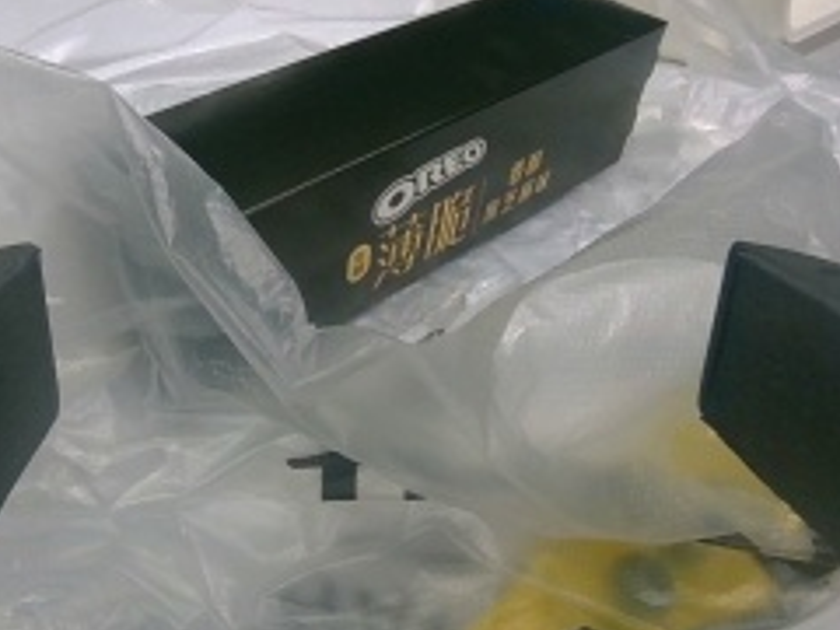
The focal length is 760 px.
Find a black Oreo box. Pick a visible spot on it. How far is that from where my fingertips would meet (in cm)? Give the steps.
Where the fingertips would meet: at (359, 261), depth ≈ 10.8 cm
Black Oreo box: at (425, 145), depth ≈ 18.7 cm
Ahead = object depth - fingertip depth = 18.7 - 10.8 = 7.9 cm
Right of the fingertips ≈ 2.0 cm
Down from the fingertips ≈ -3.2 cm
Straight-line distance = sqrt(ahead^2 + right^2 + down^2) = sqrt(7.9^2 + 2.0^2 + (-3.2)^2) = 8.8 cm
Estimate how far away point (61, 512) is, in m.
0.152
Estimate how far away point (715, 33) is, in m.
0.275
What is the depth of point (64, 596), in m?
0.144
